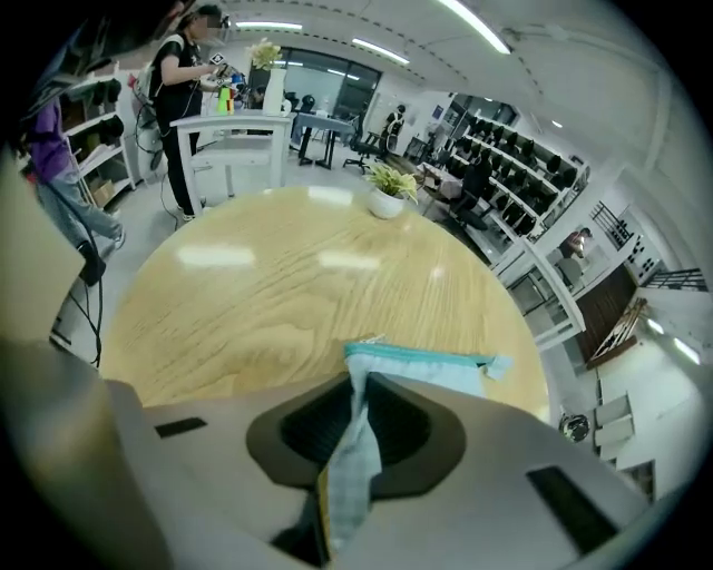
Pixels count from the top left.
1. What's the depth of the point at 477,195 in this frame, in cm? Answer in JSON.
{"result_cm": 192.9}
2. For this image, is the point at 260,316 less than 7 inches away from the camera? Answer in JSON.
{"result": true}
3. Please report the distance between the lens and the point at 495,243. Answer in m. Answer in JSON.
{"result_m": 2.303}
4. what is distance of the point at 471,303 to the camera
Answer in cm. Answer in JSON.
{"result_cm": 22.8}
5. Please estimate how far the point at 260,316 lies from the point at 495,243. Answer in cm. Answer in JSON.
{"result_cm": 329.9}
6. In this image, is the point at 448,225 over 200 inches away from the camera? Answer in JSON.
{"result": false}
